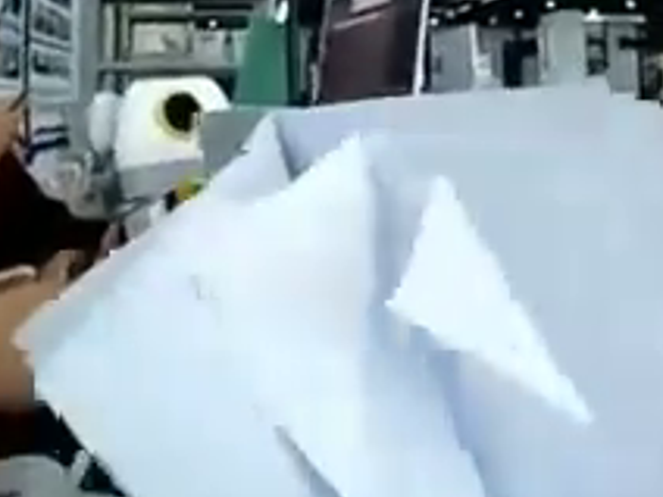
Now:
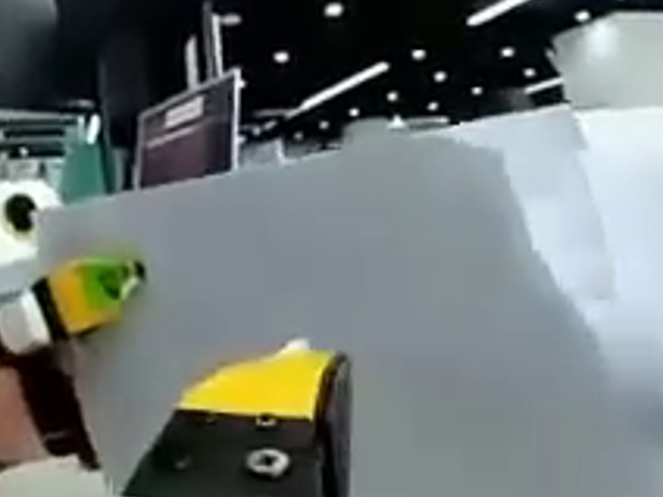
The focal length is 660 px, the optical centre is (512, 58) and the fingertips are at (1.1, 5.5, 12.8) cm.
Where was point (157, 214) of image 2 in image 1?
[310, 133]
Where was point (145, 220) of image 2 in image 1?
[296, 138]
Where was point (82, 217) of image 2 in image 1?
[240, 125]
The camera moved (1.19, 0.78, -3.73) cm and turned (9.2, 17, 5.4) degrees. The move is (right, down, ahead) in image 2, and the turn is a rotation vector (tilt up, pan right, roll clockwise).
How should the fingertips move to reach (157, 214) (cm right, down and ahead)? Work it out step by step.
In image 1: (310, 133)
Lens distortion: too large to triangulate
Estimated depth ≈ 20.8 cm
Right of the camera ≈ -12.7 cm
Down from the camera ≈ 5.6 cm
Offset = (right, down, depth) − fingertips = (-12.7, 5.6, 20.8) − (1.1, 5.5, 12.8) = (-13.8, 0.1, 8.0) cm
Between the fingers? no
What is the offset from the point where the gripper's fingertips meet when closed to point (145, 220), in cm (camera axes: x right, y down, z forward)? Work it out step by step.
In image 1: (296, 138)
Lens distortion: too large to triangulate
Estimated depth ≈ 21.2 cm
Right of the camera ≈ -13.6 cm
Down from the camera ≈ 6.0 cm
Offset = (right, down, depth) − fingertips = (-13.6, 6.0, 21.2) − (1.1, 5.5, 12.8) = (-14.7, 0.5, 8.4) cm
Between the fingers? no
